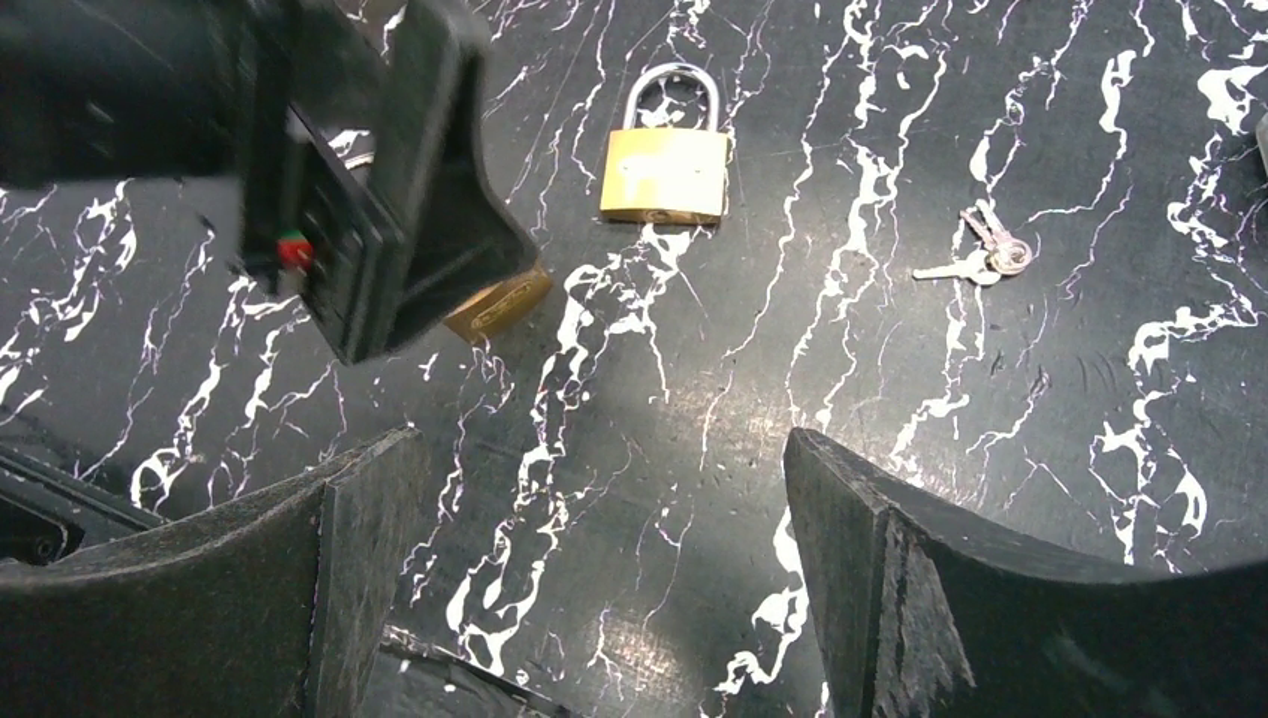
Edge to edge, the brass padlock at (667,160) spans 2.6 inches.
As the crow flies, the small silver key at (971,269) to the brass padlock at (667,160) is 6.7 inches.
